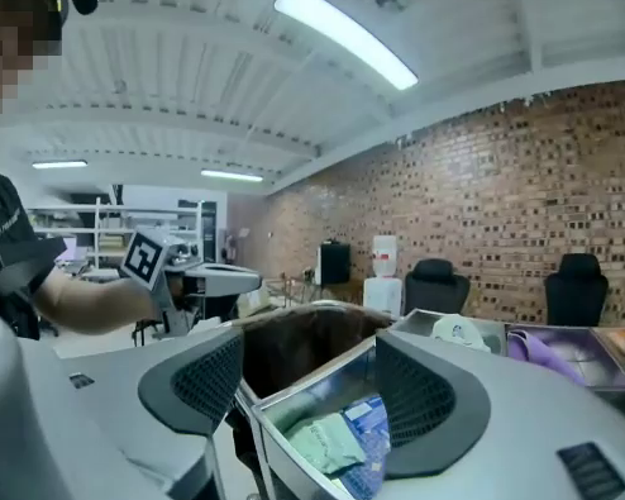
Q1. How far is point (392, 231) to point (357, 208)? Answer in cm.
A1. 81cm

Q2. camera to point (392, 231) distance pls
Answer in cm.
A2. 255cm

Q3. Next, the distance between point (340, 80) and point (413, 160). Answer in cm.
A3. 146cm

Q4. Which sits closer to the camera, point (340, 80) or point (357, 208), in this frame?
A4. point (340, 80)

Q5. What's the spatial distance between point (405, 94) and point (414, 209)? Answer in cm.
A5. 179cm

Q6. If you measured from the camera, would point (456, 93) or point (405, 94) be closer?
A6. point (456, 93)

